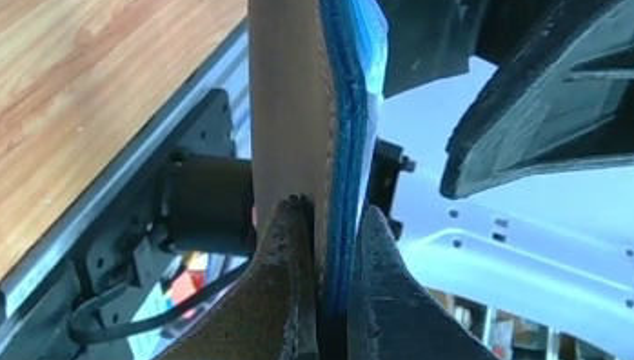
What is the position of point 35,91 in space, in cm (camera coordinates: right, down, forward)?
(-13.5, -4.3, 37.8)

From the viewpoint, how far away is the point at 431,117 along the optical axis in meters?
0.78

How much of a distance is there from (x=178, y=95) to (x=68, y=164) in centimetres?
12.9

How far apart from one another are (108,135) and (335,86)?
366mm

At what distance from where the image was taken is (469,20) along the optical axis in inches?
8.00

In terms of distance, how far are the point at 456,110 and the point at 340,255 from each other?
68.3 cm

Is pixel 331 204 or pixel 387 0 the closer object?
pixel 331 204

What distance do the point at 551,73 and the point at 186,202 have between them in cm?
35.7

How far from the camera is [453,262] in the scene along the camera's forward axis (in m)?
0.45

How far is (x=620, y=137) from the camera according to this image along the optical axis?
0.632 ft

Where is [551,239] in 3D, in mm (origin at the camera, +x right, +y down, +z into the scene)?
(136, 34, 456)

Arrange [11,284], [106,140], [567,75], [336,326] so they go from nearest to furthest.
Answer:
[336,326], [567,75], [11,284], [106,140]

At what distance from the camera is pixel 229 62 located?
1.972 feet

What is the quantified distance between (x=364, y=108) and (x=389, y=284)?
2.3 centimetres

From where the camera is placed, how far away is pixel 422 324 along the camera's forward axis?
90 mm

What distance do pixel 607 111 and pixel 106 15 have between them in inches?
12.18

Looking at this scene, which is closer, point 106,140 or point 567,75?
point 567,75

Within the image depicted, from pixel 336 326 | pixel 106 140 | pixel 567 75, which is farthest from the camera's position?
pixel 106 140

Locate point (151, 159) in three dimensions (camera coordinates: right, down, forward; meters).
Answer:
(-0.102, -0.013, 0.490)

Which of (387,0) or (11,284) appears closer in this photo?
(387,0)

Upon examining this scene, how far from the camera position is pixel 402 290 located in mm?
101

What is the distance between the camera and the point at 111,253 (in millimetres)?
449

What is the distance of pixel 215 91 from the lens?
56.8 centimetres
